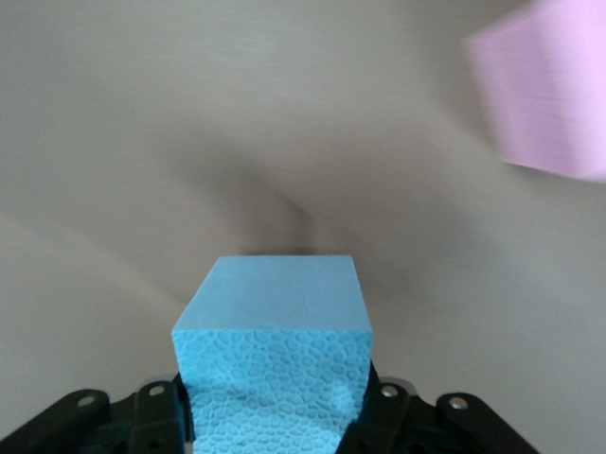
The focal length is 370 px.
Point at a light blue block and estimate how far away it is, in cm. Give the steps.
Position in the image: (272, 338)
Edge pixels: (176, 355), (369, 355)
Apparent span = 369 - 176 = 193 px
Real span ≈ 5.9 cm
Depth = focal length × real span / apparent span = 370 × 5.9 / 193 = 11.3 cm
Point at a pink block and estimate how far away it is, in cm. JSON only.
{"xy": [540, 59], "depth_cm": 11.8}
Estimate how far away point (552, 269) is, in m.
0.20
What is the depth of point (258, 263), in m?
0.16
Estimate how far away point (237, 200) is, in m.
0.19
